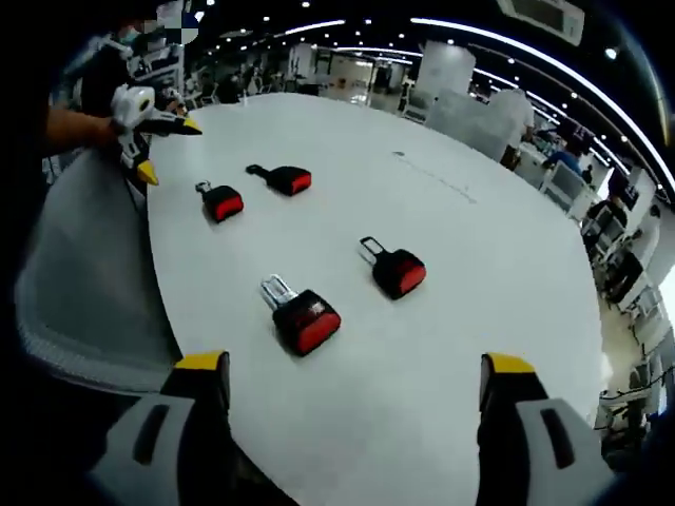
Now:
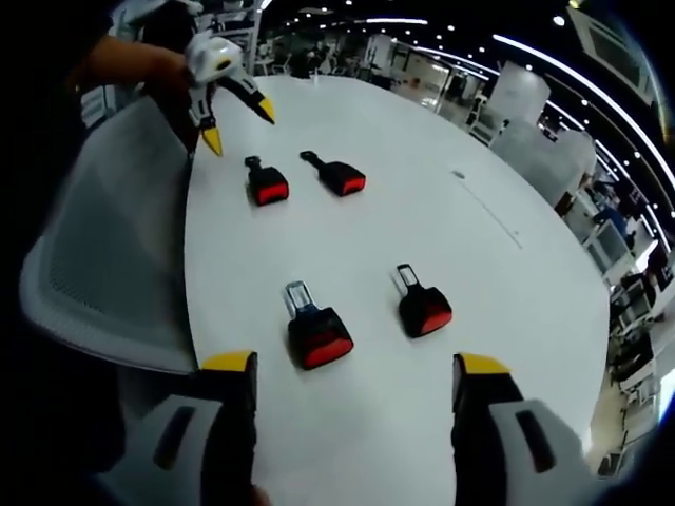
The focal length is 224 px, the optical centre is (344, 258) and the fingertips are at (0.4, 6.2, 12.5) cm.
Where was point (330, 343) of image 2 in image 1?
[317, 322]
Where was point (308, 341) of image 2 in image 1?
[295, 326]
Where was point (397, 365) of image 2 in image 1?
[385, 328]
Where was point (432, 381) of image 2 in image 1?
[423, 335]
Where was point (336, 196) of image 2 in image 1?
[287, 197]
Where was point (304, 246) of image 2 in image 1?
[268, 245]
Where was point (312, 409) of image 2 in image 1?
[315, 390]
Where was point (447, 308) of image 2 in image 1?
[419, 264]
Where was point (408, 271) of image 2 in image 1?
[372, 242]
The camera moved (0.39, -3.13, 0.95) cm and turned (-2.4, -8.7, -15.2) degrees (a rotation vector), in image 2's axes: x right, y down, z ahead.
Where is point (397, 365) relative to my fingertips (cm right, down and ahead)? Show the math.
In image 1: (385, 328)
Lens distortion: too large to triangulate
Depth by eye ≈ 20.1 cm
Right of the camera ≈ 5.3 cm
Down from the camera ≈ 10.7 cm
From the fingertips = (right, down, depth) − fingertips = (5.3, 10.7, 20.1) − (0.4, 6.2, 12.5) = (4.9, 4.5, 7.6) cm
Would the fingertips close on that exact spot? no
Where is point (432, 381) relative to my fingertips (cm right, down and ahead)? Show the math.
In image 1: (423, 335)
Lens distortion: too large to triangulate
Depth by eye ≈ 19.4 cm
Right of the camera ≈ 9.2 cm
Down from the camera ≈ 12.7 cm
From the fingertips = (right, down, depth) − fingertips = (9.2, 12.7, 19.4) − (0.4, 6.2, 12.5) = (8.8, 6.5, 6.9) cm
Would the fingertips close on that exact spot? no
